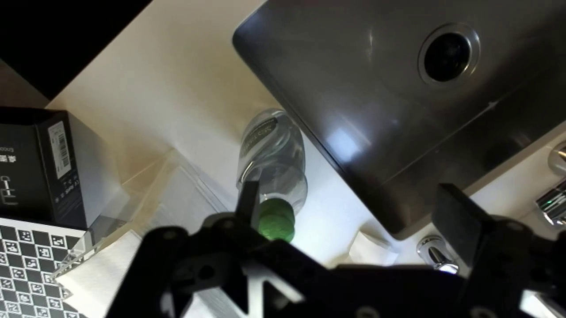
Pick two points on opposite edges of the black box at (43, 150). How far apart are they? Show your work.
Actual size: about 13.4 cm
Edges: (43, 109), (43, 222)
Size in pixels = 222 - 109 = 113 px
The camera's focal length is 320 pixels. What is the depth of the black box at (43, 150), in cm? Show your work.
Distance = focal length * actual size / size in pixels = 320 * 13.4 / 113 = 37.9 cm
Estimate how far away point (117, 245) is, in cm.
27.7
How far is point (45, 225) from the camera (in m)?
0.367
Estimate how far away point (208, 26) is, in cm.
38.2
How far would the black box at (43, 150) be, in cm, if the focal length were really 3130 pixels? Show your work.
Distance = focal length * actual size / size in pixels = 3130 * 13.4 / 113 = 371.2 cm
